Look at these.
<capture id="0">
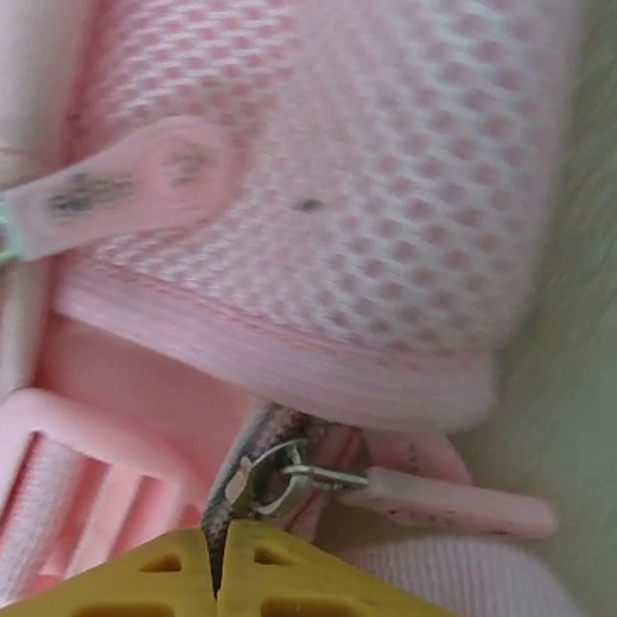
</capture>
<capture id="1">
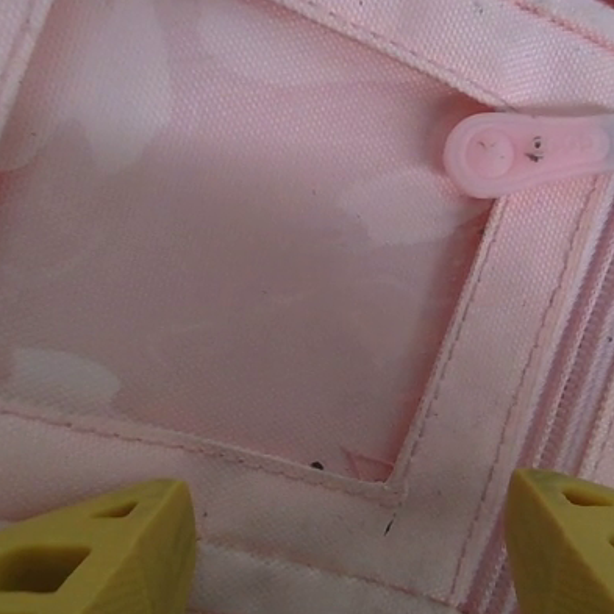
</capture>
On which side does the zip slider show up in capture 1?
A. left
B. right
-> B
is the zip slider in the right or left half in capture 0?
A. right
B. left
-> B
